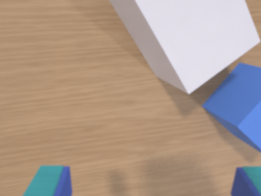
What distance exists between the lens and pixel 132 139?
0.655 feet

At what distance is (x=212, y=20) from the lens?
5.28 inches

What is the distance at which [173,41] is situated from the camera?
13.2 cm

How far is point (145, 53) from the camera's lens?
174 mm

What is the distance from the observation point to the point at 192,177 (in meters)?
0.226

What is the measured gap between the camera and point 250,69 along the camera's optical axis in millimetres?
192

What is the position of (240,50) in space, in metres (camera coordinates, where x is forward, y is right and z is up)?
(0.143, 0.060, 0.025)

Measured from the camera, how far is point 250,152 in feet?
0.775

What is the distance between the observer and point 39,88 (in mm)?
170
